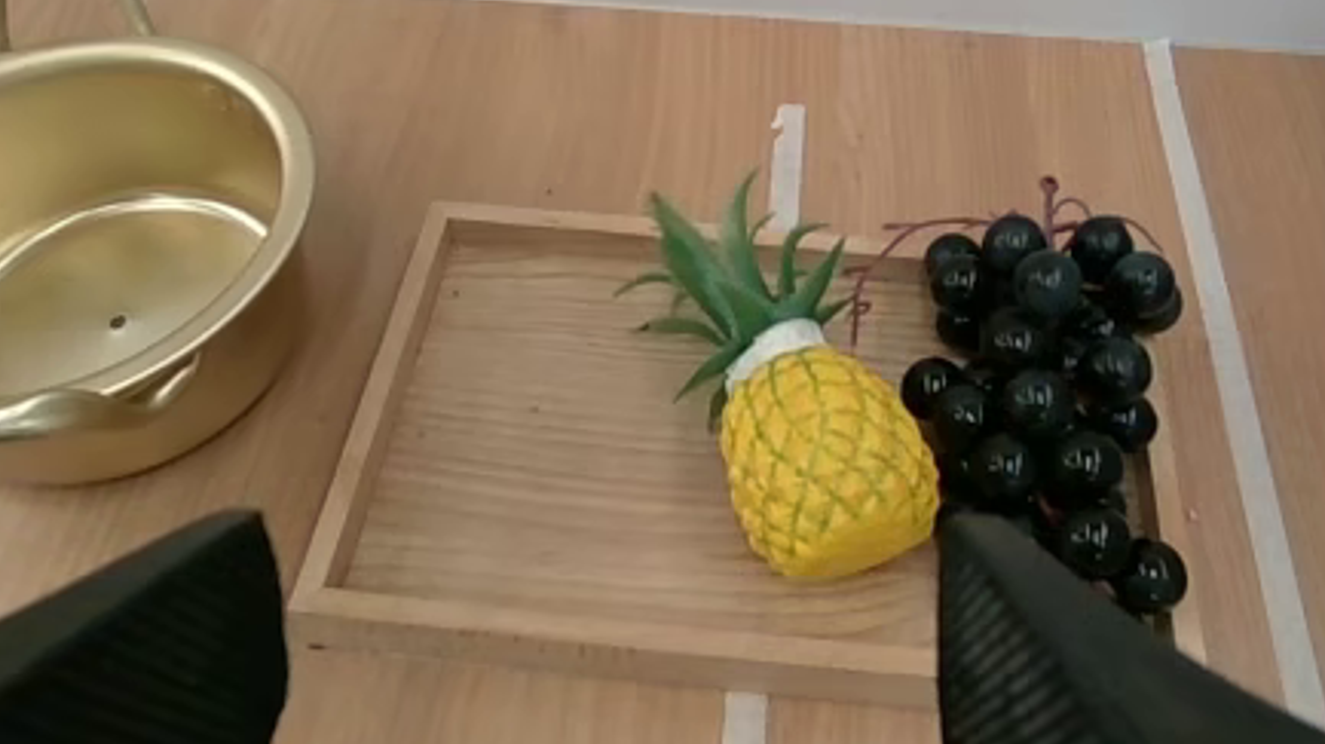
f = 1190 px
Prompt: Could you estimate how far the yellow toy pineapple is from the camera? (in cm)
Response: I'd estimate 32.3cm.

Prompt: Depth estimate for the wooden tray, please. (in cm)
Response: 38.3cm from the camera.

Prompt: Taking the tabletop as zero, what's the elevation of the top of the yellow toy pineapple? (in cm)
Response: It reaches 6.6cm.

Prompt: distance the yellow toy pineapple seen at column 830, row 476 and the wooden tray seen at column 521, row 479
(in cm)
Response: About 11.3cm apart.

